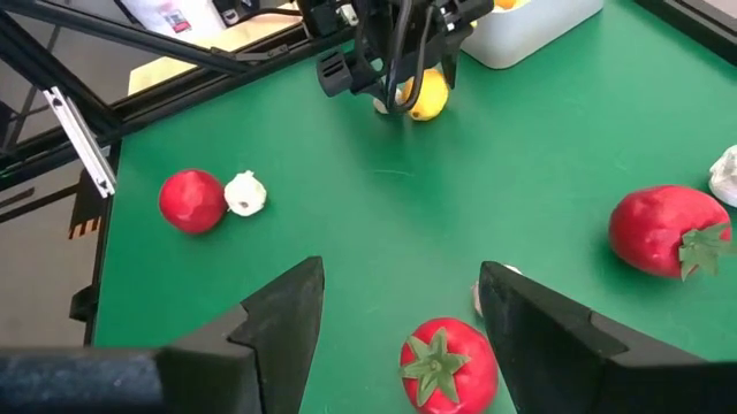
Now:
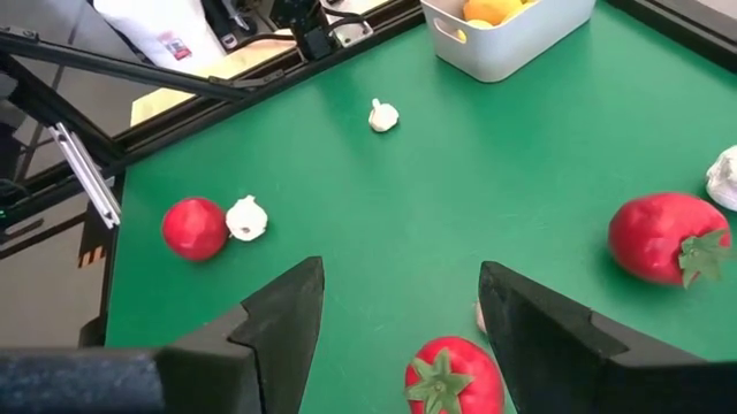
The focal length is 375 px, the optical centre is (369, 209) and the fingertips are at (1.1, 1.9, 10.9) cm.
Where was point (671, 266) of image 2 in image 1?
[671, 258]
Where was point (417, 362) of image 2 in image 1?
[413, 341]
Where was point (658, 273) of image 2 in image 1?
[656, 264]
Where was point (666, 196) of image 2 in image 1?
[669, 189]
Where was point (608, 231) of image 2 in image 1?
[609, 222]
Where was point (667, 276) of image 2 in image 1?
[665, 268]
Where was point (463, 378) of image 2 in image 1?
[459, 358]
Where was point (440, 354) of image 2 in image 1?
[437, 335]
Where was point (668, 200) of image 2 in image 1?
[671, 193]
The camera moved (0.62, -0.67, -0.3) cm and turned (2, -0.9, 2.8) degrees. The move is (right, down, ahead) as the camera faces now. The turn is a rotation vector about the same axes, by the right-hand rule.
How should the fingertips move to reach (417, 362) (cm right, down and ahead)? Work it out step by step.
Match in image 1: (413, 341)
Lens distortion: small
Without the rotation = (413, 341) rotated by (-2, 0.9, -2.8) degrees = (426, 354)
Parallax in x = 426 − 417 = 9 px, too small to triangulate
Estimated depth ≈ 25.2 cm
Right of the camera = (x − centre x) × depth / focal length = (417 − 369) × 25.2 / 375 = 3.2 cm
Down from the camera = (y − centre y) × depth / focal length = (362 − 209) × 25.2 / 375 = 10.3 cm
From the fingertips = (right, down, depth) − fingertips = (3.2, 10.3, 25.2) − (1.1, 1.9, 10.9) = (2.1, 8.4, 14.3) cm
If I closed now, would that point be between the fingertips? no
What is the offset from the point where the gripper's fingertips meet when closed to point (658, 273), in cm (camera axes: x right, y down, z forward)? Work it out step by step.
Match in image 1: (656, 264)
Lens distortion: small
Without the rotation = (656, 264) rotated by (-2, 0.9, -2.8) degrees = (670, 264)
Parallax in x = 670 − 658 = 12 px
Pixels from centre = 670 − 369 = 301 px
Depth = (focal length × move right − pixels from centre × move ahead) / parallax = (375 × 0.62 − 301 × (-0.3)) / 12 = (232.5 − (-90.3)) / 12 = 322.8 / 12 = 26.9 cm
Right of the camera ≈ 21.1 cm
Down from the camera ≈ 4.6 cm
From the fingertips = (right, down, depth) − fingertips = (21.1, 4.6, 26.9) − (1.1, 1.9, 10.9) = (20.0, 2.7, 16.0) cm
If I closed now, would that point be between the fingertips? no
